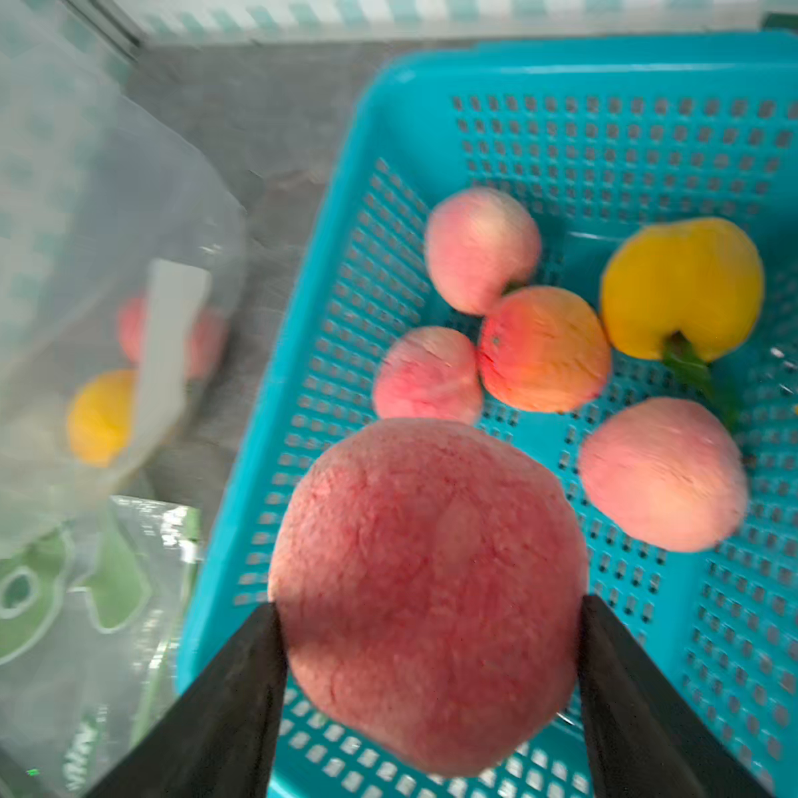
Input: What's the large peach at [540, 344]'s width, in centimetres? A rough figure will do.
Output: 7 cm
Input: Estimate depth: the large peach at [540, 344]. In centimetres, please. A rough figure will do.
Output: 23 cm
